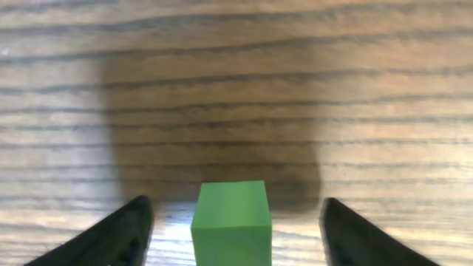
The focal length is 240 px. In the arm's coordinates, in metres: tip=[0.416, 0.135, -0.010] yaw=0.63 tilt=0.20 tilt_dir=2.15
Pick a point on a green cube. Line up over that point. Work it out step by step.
Green cube: at (232, 227)
Going straight down, the gripper lands at: (236, 209)
Error right in the image ≈ -0.001 m
Error up in the image ≈ 0.011 m, ignoring height (the point only appears below the landing spot because of the viewpoint)
Image right, in the arm's axes = (cos(yaw), sin(yaw)) = (cos(0.63), sin(0.63)) = (0.808, 0.589)
Image up, in the arm's axes = (-sin(yaw), cos(yaw)) = (-0.589, 0.808)
Move = error right · image right + error up · image up = -0.001 · (0.808, 0.589) + 0.011 · (-0.589, 0.808) = (-0.007, 0.008) m
Goal = tip + move = (0.416, 0.135) + (-0.007, 0.008) = (0.409, 0.143) m
Length of the move = √((-0.007)² + 0.008²) = 0.011 m
Lined up before the move (within 0.02 m)? 0.011 < 0.02, so yes
